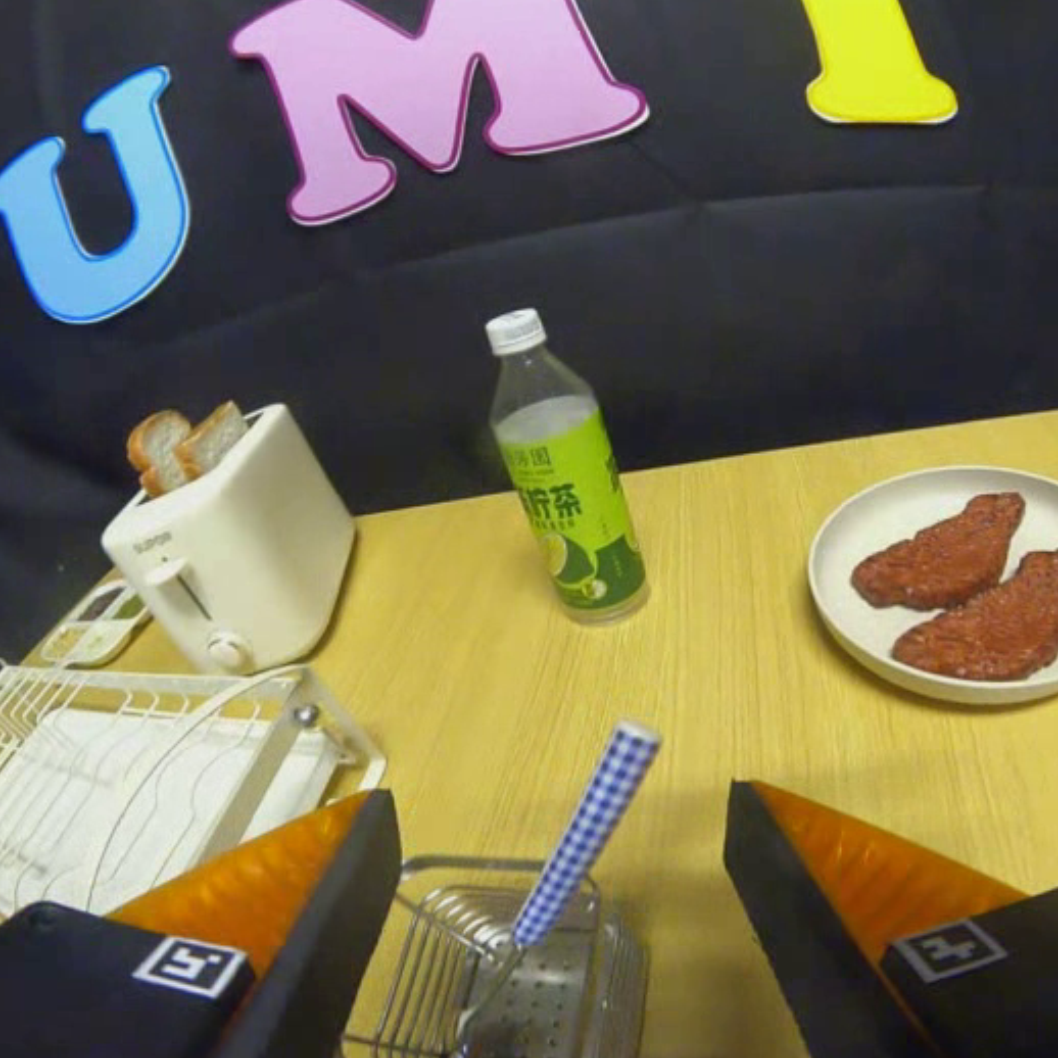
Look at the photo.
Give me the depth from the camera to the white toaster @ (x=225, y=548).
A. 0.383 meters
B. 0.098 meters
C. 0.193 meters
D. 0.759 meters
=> A. 0.383 meters
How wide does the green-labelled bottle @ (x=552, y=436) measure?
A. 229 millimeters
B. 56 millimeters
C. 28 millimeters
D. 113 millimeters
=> B. 56 millimeters
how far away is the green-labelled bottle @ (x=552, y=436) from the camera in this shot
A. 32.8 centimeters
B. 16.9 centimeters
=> A. 32.8 centimeters
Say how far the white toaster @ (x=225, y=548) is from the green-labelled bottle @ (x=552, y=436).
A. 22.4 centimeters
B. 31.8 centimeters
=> A. 22.4 centimeters
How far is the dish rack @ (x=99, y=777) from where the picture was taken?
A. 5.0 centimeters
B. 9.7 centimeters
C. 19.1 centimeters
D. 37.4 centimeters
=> D. 37.4 centimeters
